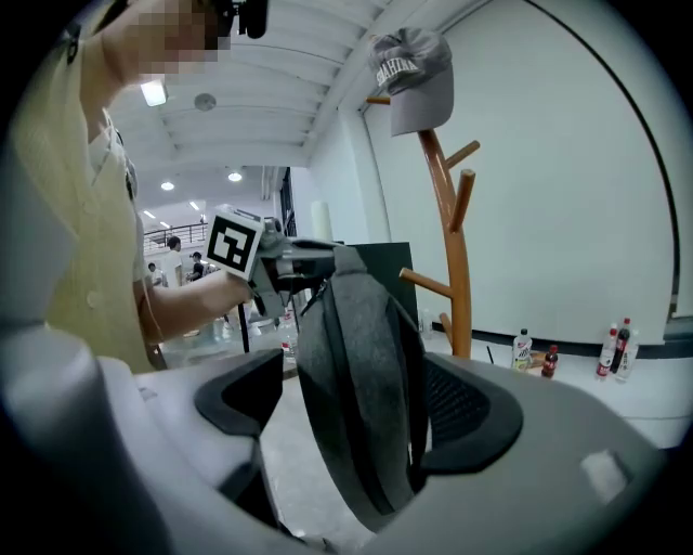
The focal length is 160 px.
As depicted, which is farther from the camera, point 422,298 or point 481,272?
point 422,298

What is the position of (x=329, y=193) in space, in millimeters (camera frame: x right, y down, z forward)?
(-234, -914, 1763)

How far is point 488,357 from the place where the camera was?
2.154 feet

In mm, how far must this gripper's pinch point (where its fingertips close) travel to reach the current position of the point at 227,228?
166

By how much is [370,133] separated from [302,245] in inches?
67.77

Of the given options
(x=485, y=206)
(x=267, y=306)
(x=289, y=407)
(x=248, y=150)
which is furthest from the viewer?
(x=248, y=150)

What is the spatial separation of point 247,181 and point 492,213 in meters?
7.811

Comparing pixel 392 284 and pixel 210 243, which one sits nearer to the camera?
pixel 210 243

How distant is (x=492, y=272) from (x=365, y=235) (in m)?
0.925

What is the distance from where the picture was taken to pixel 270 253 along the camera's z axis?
0.181 meters

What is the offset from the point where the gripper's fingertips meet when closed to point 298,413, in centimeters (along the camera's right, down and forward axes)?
(-31.8, 83.2, 70.6)

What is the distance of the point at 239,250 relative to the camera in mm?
158

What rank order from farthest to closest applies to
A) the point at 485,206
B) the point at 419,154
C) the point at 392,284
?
the point at 419,154 > the point at 485,206 > the point at 392,284

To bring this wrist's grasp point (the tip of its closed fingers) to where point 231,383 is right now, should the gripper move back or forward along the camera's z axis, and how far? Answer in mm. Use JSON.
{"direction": "back", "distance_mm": 52}

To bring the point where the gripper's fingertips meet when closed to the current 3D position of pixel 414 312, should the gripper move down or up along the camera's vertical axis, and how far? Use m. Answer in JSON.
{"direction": "down", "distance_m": 0.101}

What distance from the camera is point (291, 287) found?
221mm

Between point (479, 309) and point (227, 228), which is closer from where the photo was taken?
point (227, 228)

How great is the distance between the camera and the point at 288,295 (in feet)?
0.740

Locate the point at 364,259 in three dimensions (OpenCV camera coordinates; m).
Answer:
(0.043, -0.040, 0.483)

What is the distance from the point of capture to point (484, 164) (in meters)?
0.617

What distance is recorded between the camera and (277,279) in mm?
204

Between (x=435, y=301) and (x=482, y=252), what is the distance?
452 millimetres

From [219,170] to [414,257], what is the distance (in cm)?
715.3

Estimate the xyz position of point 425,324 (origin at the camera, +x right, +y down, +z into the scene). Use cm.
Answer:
(52.0, 35.9, 104.6)

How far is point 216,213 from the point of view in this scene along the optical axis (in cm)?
14.1

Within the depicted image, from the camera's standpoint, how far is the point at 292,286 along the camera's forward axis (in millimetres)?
221

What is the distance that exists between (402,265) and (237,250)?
520mm
